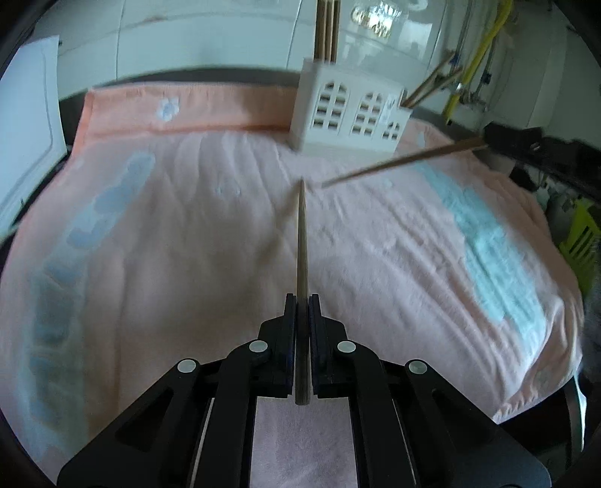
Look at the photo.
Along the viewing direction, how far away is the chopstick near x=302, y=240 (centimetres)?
roughly 18.0 centimetres
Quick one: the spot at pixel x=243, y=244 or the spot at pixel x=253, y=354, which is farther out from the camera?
the spot at pixel x=243, y=244
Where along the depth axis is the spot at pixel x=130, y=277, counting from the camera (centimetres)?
roughly 13.7 centimetres
